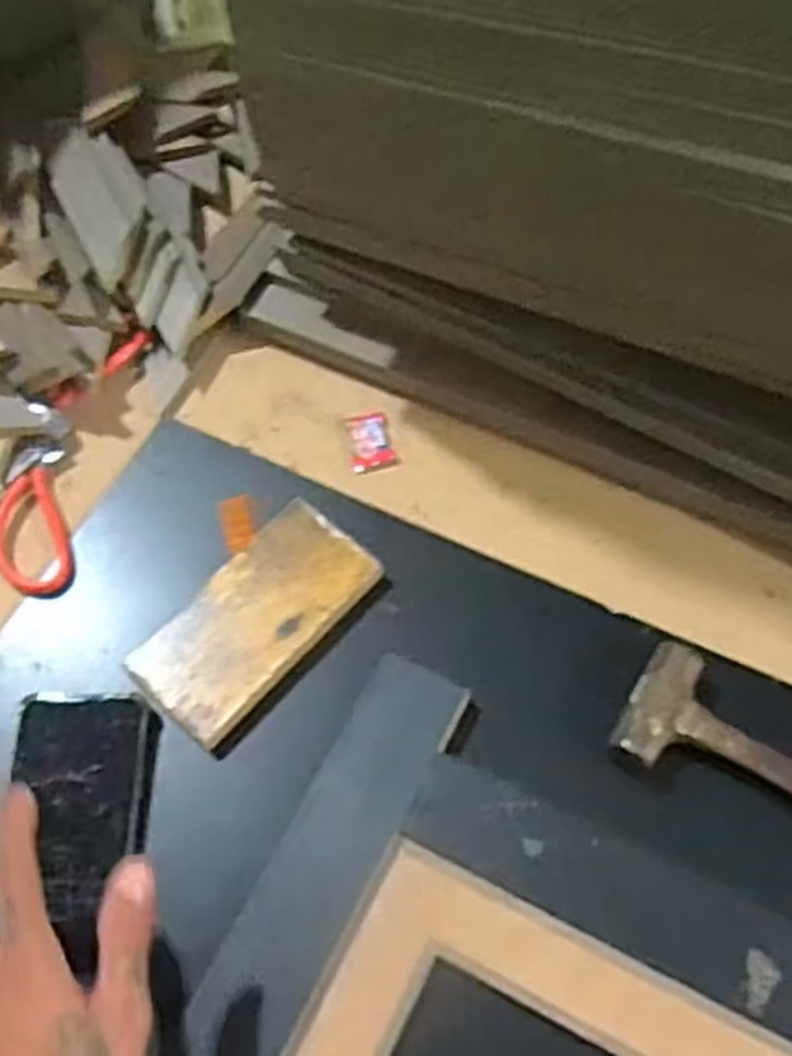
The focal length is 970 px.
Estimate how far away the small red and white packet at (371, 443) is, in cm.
66.7
